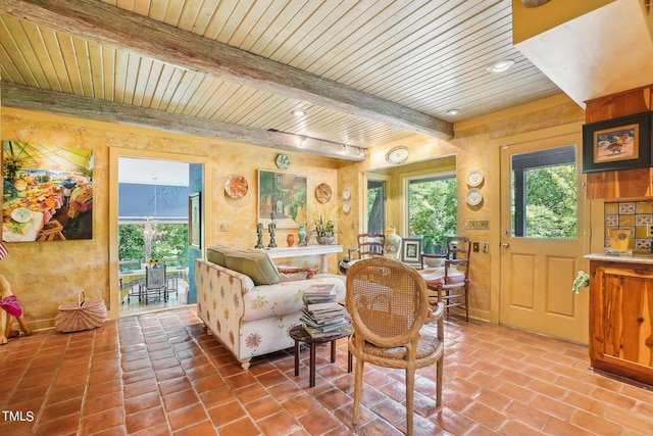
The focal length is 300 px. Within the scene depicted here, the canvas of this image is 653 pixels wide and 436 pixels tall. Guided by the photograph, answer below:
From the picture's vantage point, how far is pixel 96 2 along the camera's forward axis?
5.93 ft

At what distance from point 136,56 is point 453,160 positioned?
15.4ft

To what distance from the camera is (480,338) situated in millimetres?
3178

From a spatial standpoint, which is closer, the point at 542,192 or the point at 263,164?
the point at 542,192

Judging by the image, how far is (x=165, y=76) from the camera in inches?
109

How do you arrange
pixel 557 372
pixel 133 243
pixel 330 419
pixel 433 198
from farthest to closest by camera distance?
pixel 133 243 → pixel 433 198 → pixel 557 372 → pixel 330 419

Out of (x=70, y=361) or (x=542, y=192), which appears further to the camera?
(x=542, y=192)

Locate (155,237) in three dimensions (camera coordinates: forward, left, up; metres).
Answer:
(7.20, 4.15, -0.47)

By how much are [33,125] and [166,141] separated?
1.37m

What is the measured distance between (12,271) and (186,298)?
234 centimetres

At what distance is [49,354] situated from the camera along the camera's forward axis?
2.76 m

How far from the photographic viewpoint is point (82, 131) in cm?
368

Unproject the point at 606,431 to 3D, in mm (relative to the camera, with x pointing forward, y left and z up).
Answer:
(1742, -1644, -1252)

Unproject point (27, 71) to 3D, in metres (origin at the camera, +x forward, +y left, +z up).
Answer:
(2.64, 2.66, 1.30)

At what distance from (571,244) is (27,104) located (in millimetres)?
5715

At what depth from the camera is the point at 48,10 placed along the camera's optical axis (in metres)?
1.69

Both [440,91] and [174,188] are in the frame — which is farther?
[174,188]

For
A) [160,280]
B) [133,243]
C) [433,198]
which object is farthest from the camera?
[133,243]

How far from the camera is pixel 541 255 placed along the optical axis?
3303 mm

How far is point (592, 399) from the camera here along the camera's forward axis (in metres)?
2.06

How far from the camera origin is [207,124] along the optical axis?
4023mm

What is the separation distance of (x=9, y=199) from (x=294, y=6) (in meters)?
3.76

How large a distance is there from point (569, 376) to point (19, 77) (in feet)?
17.8
